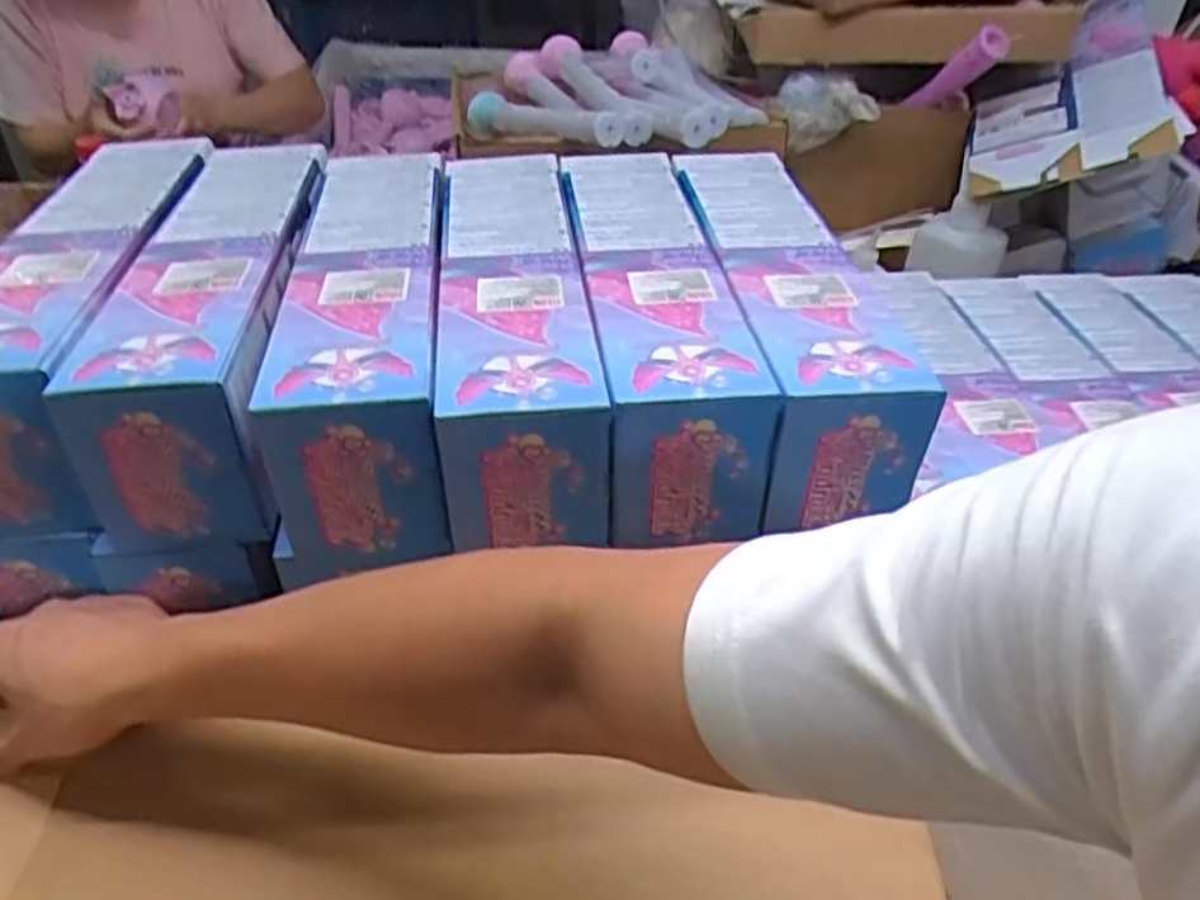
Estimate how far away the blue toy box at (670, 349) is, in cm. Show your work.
Edges: (652, 154), (707, 542)
Real span ~ 25.8 cm
Span in the image = sqrt((707 - 652)**2 + (542 - 154)**2) = 392 px
Focal length ~ 890 px
Depth = focal length * real span / span in the image = 890 * 25.8 / 392 = 58.6 cm
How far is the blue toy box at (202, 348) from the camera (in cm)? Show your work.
Edges: (219, 149), (166, 547)
Real span ~ 26.2 cm
Span in the image = sqrt((219 - 166)**2 + (547 - 149)**2) = 402 px
Depth = focal length * real span / span in the image = 890 * 26.2 / 402 = 58.0 cm
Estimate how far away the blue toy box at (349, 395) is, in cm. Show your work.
Edges: (344, 157), (352, 573)
Real span ~ 26.8 cm
Span in the image = sqrt((352 - 344)**2 + (573 - 157)**2) = 416 px
Depth = focal length * real span / span in the image = 890 * 26.8 / 416 = 57.3 cm
